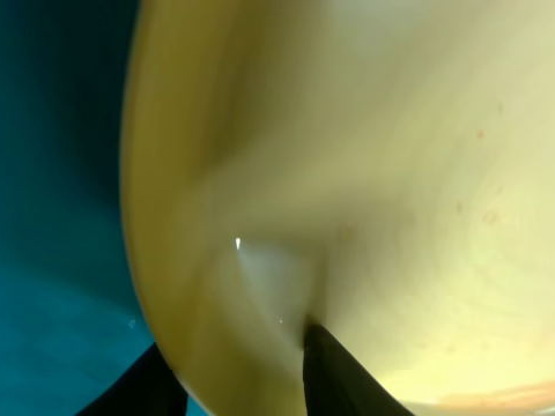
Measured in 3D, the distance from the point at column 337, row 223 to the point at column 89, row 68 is 59 mm.
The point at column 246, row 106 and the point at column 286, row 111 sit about 8 mm from each other.
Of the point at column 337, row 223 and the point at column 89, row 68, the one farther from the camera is the point at column 337, row 223.
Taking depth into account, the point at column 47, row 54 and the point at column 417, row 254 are 88 mm apart.
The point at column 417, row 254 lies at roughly 94 mm from the camera.
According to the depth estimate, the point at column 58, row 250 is 80 mm from the camera.
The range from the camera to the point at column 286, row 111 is 73 mm.
